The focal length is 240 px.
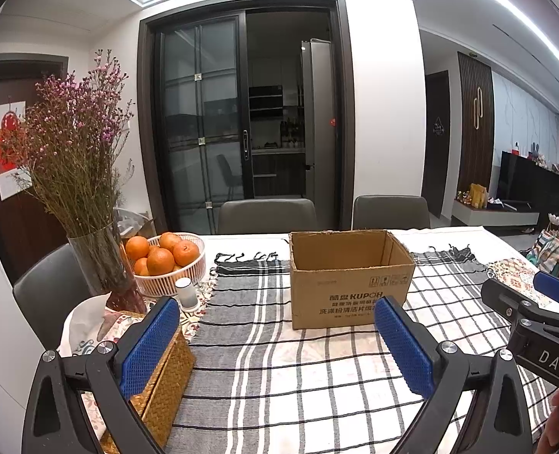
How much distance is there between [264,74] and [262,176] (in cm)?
163.0

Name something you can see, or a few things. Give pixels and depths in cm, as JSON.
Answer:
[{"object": "open brown cardboard box", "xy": [351, 277], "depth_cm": 38.6}, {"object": "woven tissue box", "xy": [164, 377], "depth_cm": 25.6}, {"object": "small white bottle", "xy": [186, 294], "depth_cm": 48.3}]

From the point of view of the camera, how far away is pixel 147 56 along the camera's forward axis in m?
1.25

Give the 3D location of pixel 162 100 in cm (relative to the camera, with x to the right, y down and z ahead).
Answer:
(-89.4, -97.6, 147.0)

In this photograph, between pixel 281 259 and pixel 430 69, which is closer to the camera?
pixel 281 259

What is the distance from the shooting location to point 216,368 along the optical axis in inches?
14.09

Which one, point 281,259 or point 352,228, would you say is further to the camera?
point 352,228

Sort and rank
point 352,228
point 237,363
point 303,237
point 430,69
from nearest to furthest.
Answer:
point 237,363 → point 303,237 → point 352,228 → point 430,69

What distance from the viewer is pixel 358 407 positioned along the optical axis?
0.901ft

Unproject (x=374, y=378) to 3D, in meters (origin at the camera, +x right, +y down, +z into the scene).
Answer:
(0.164, 0.258, 0.323)

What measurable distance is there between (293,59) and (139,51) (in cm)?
250.4

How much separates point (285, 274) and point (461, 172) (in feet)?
9.50

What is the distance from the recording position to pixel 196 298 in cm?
50.7

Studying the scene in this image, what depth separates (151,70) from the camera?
1.33 metres

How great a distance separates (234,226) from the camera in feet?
2.91

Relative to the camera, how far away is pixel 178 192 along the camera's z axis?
5.862 ft

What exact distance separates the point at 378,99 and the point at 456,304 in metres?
1.44

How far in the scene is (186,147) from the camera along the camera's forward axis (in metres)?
1.64
